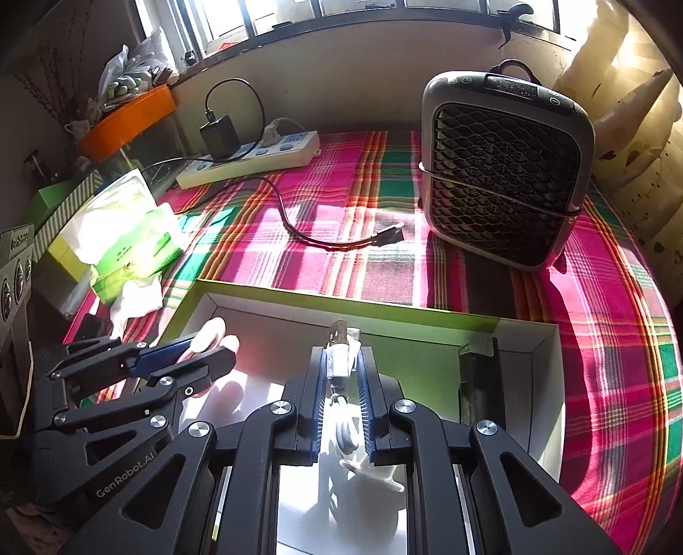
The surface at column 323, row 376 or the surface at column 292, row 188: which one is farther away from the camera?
The surface at column 292, row 188.

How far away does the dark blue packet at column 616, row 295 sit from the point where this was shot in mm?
No dark blue packet in view.

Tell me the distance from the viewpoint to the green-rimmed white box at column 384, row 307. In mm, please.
Around 139 mm.

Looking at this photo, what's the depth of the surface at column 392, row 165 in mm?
Around 305 mm.

